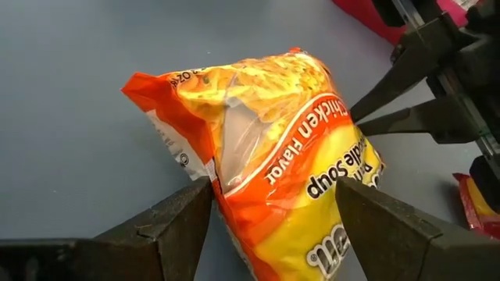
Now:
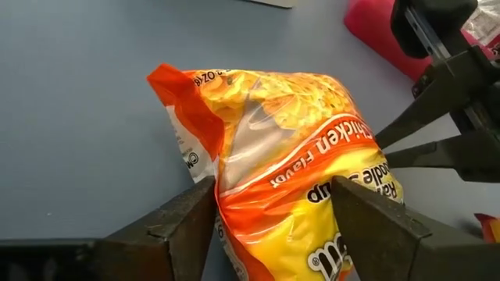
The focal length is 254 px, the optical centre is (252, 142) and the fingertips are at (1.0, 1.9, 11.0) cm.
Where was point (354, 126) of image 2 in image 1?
[331, 105]
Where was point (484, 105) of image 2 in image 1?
[455, 70]
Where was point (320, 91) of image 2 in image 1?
[296, 75]
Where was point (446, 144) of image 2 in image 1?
[418, 111]
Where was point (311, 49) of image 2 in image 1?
[294, 25]
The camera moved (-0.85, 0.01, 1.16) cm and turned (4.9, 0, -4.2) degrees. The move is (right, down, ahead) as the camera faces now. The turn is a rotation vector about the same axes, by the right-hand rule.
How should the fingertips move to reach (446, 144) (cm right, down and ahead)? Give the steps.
Same point in image 1: (418, 111)
Lens distortion: small
With the camera's turn undone = (418, 111) rotated by (-4.9, 0, 4.2) degrees = (418, 145)
Disparity in x = 418 − 446 = -28 px
Pixels from centre = 418 − 252 = 166 px
Depth = (focal length × move right − pixels from centre × move ahead) / disparity = (254 × (-0.85) − 166 × 1.16) / (-28) = (-215.9 − 192.56) / (-28) = -408.46 / (-28) = 14.6 cm
Right of the camera = (x − centre x) × depth / focal length = (446 − 252) × 14.6 / 254 = 11.2 cm
Down from the camera = (y − centre y) × depth / focal length = (144 − 142) × 14.6 / 254 = 0.1 cm
From the fingertips = (right, down, depth) − fingertips = (11.2, 0.1, 14.6) − (1.0, 1.9, 11.0) = (10.2, -1.8, 3.6) cm
Between the fingers? no
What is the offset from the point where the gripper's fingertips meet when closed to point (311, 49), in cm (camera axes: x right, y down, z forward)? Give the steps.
Same point in image 1: (294, 25)
Lens distortion: small
With the camera's turn undone = (294, 25) rotated by (-4.9, 0, 4.2) degrees = (300, 54)
Disparity in x = 300 − 311 = -11 px
Pixels from centre = 300 − 252 = 48 px
Depth = (focal length × move right − pixels from centre × move ahead) / disparity = (254 × (-0.85) − 48 × 1.16) / (-11) = (-215.9 − 55.68) / (-11) = -271.58 / (-11) = 24.7 cm
Right of the camera = (x − centre x) × depth / focal length = (311 − 252) × 24.7 / 254 = 5.7 cm
Down from the camera = (y − centre y) × depth / focal length = (49 − 142) × 24.7 / 254 = -9.0 cm
From the fingertips = (right, down, depth) − fingertips = (5.7, -9.0, 24.7) − (1.0, 1.9, 11.0) = (4.7, -10.9, 13.7) cm
Between the fingers? no
